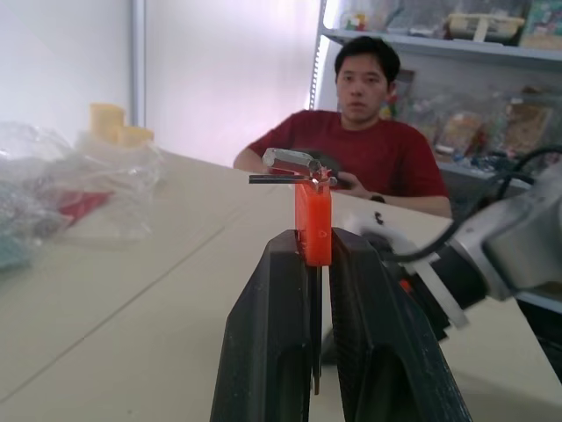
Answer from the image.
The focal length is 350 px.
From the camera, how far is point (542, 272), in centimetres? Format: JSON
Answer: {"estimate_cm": 23.0}
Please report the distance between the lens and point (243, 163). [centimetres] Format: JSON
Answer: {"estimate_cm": 109.2}
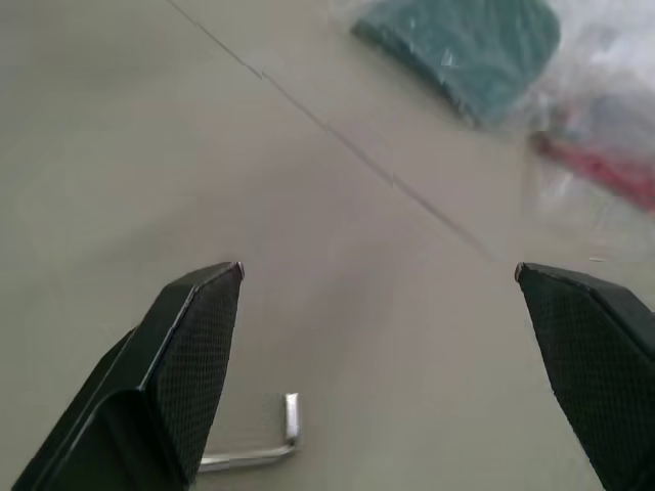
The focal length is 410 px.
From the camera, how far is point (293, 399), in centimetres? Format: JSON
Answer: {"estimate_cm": 14.3}
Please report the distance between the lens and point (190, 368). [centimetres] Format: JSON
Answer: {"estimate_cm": 6.9}
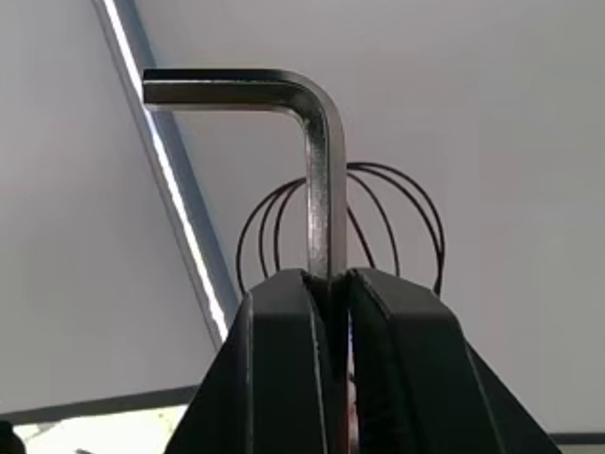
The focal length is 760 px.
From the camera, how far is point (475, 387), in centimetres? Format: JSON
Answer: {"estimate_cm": 7.2}
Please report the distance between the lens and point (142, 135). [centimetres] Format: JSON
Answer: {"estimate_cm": 82.8}
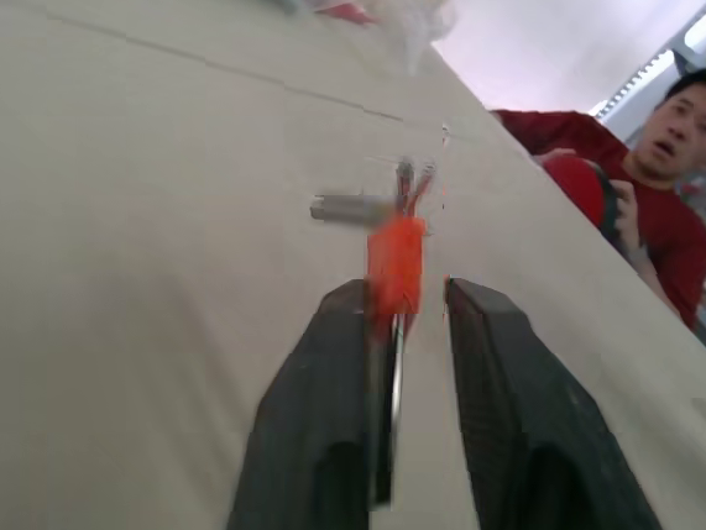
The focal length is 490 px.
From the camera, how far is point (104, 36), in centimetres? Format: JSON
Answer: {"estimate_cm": 20.0}
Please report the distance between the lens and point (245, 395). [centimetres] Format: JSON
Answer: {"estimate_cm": 13.4}
